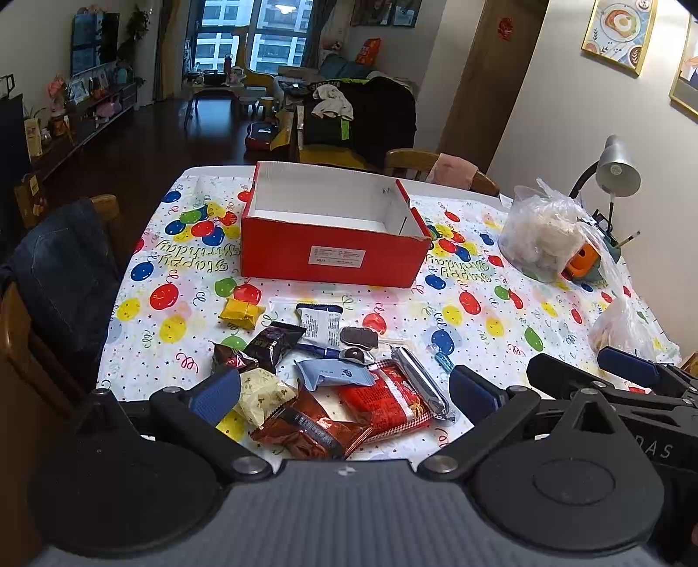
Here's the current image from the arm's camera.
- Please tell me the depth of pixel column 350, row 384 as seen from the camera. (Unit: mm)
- Pixel column 350, row 384 sits about 364 millimeters away.
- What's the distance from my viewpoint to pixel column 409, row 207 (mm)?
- I'd say 561 millimeters.
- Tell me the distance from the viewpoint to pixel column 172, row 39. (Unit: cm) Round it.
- About 306 centimeters.
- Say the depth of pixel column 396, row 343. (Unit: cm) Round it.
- Roughly 46 centimeters from the viewpoint.
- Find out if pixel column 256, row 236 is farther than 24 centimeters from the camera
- yep
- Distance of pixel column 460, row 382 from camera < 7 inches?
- yep
